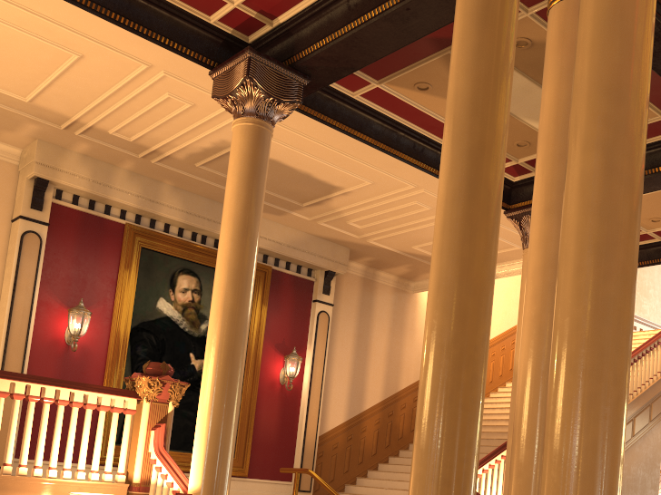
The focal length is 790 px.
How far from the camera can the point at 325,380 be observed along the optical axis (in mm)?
13875

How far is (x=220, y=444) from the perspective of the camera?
6.54 metres

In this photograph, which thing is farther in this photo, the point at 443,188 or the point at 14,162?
the point at 14,162

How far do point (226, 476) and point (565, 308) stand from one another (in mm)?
3978

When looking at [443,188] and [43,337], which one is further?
[43,337]

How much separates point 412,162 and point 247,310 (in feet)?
10.4

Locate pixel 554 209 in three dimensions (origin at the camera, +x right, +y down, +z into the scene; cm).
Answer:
(132, -22, 474)

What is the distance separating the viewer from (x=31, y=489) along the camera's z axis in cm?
680

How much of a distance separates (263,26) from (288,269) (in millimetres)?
6387

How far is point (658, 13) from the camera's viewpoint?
6.18m

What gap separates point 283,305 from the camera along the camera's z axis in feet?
43.6

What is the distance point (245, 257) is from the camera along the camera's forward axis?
277 inches

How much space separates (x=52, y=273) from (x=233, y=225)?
4.88 meters

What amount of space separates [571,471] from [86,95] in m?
7.79

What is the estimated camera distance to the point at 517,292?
1767 centimetres

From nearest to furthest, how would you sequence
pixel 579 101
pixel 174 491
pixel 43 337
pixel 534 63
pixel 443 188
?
pixel 579 101 → pixel 443 188 → pixel 174 491 → pixel 534 63 → pixel 43 337

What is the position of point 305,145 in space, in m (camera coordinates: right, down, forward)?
(-0.31, -1.20, 10.08)

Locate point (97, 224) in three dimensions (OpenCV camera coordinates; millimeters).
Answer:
(-3246, -282, 11525)

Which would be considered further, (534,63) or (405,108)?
(405,108)

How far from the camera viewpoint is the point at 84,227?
11403 mm

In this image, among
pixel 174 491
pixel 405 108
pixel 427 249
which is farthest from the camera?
pixel 427 249

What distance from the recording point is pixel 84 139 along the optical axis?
35.0ft

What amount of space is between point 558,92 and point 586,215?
1663mm
